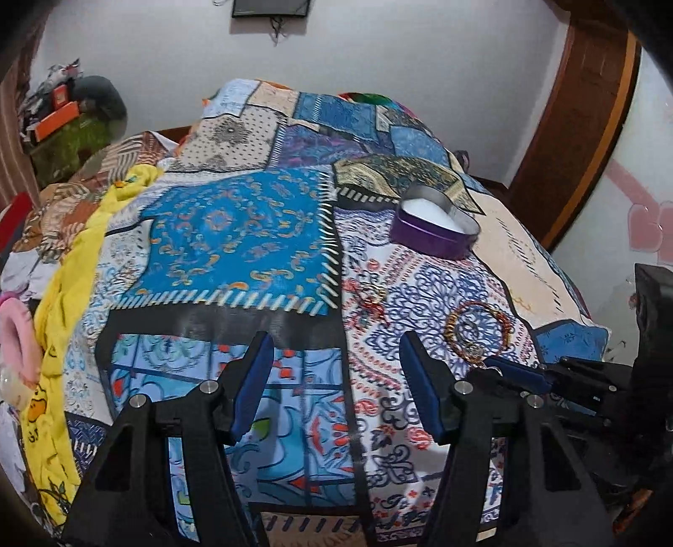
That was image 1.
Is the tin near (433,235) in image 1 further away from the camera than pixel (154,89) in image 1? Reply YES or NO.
NO
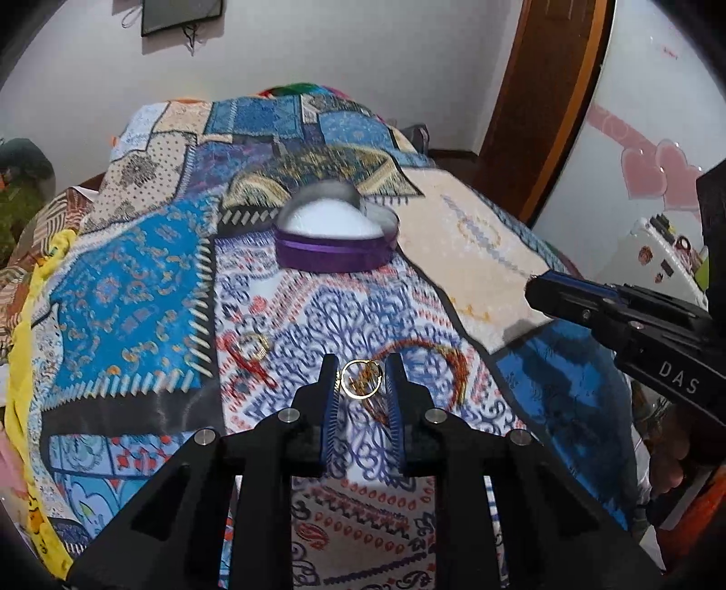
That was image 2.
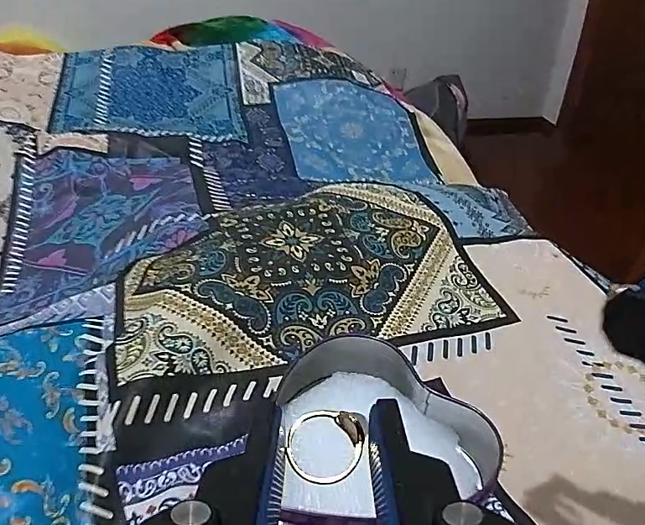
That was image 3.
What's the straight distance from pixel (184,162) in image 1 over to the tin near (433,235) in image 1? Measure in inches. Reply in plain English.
I'd say 20.3 in.
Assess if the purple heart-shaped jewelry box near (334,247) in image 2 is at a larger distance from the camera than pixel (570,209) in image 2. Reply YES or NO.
NO
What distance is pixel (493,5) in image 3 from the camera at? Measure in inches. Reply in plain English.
About 67.1 in.
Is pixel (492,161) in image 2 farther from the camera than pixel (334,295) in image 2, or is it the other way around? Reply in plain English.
I think pixel (492,161) in image 2.
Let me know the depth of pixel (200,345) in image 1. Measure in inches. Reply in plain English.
Roughly 6.2 in from the viewpoint.
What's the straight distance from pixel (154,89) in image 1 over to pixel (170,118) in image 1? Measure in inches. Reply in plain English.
My estimate is 9.1 in.
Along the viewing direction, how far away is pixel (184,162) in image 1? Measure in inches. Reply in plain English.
Estimated at 17.8 in.
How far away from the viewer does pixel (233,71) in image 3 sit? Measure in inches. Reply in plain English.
The camera is 27.6 in from pixel (233,71) in image 3.
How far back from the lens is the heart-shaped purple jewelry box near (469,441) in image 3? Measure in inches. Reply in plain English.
Looks like 7.9 in.
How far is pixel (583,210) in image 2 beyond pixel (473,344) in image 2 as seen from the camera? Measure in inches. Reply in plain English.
My estimate is 26.8 in.
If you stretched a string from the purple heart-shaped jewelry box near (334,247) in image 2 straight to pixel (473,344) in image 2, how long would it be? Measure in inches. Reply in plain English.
Around 4.6 in, point to point.
